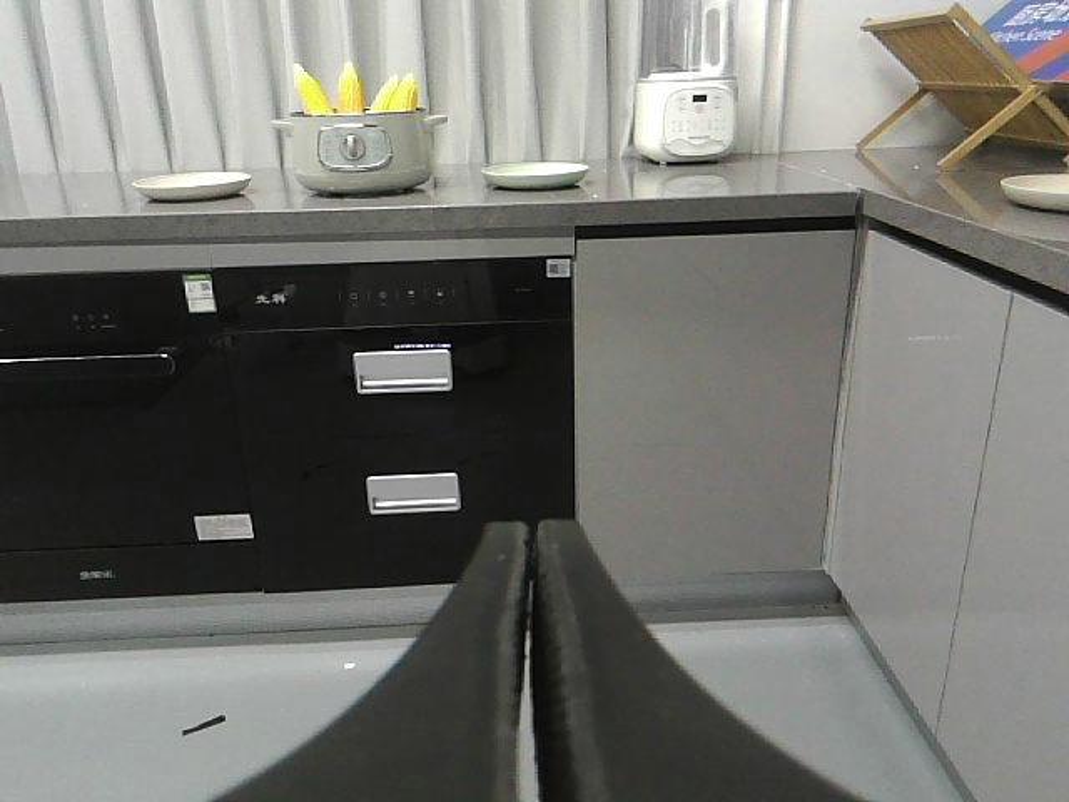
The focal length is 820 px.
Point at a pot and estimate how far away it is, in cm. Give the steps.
Location: (373, 151)
Endpoints: (292, 155), (431, 149)
Apparent size = sqrt((431 - 292)**2 + (155 - 149)**2) = 139 px
Physical size ~ 23.4 cm
Distance from the camera = focal length * physical size / apparent size = 820 * 23.4 / 139 = 138.0 cm
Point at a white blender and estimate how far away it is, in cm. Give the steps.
Location: (689, 91)
Endpoints: (638, 81), (735, 81)
Apparent size = 735 - 638 = 97 px
Physical size ~ 19.5 cm
Distance from the camera = focal length * physical size / apparent size = 820 * 19.5 / 97 = 164.8 cm
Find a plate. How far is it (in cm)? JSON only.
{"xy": [176, 184], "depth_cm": 145.6}
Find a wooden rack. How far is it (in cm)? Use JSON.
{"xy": [959, 65], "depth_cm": 153.9}
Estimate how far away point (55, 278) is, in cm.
132.3
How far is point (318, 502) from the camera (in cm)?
149.1
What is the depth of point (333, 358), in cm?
139.5
